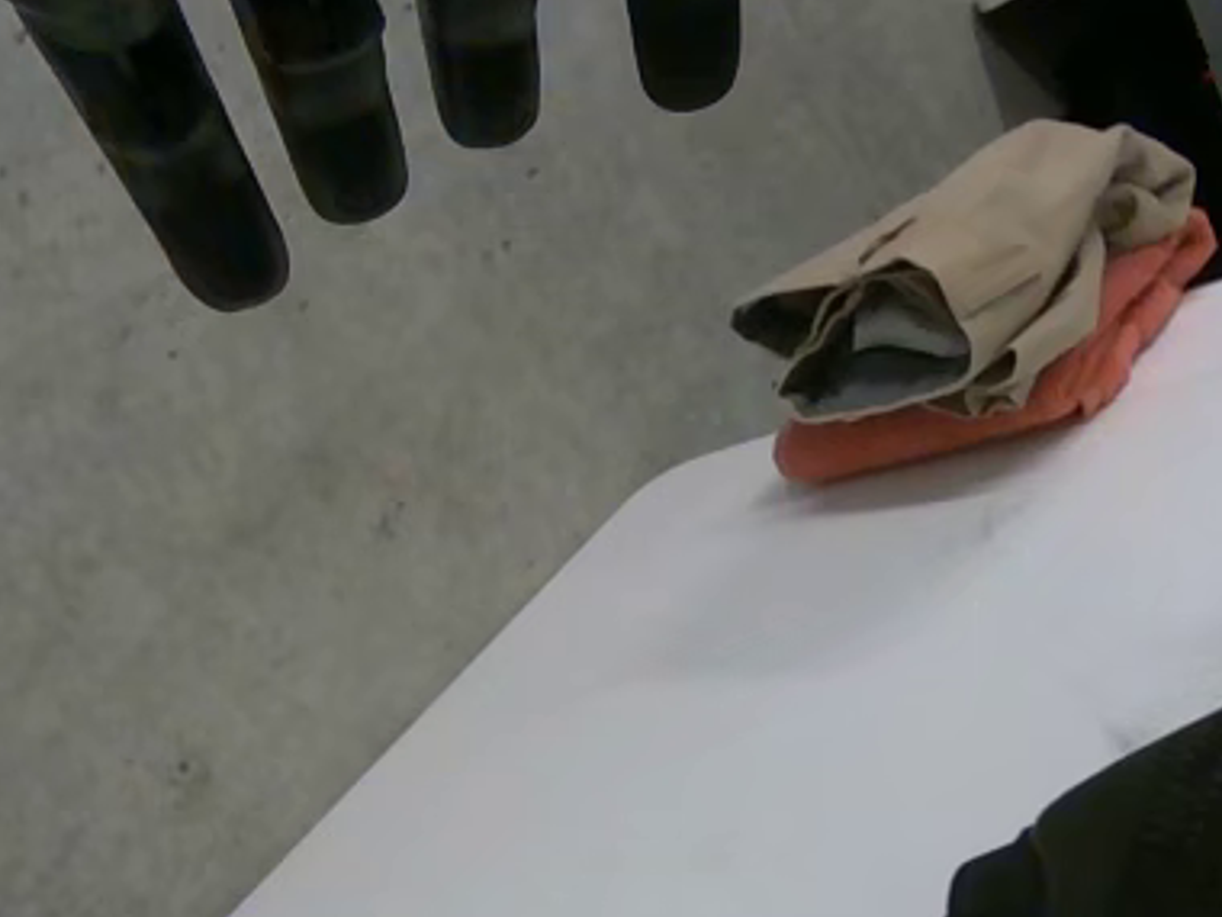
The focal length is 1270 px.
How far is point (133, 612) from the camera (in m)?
0.678
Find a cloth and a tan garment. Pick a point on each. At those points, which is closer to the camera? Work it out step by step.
Cloth: at (1146, 281), depth ≈ 66.5 cm
Tan garment: at (947, 304), depth ≈ 57.7 cm
Depths: 57.7 < 66.5
Answer: tan garment
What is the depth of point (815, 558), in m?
0.673
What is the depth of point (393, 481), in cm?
82.4
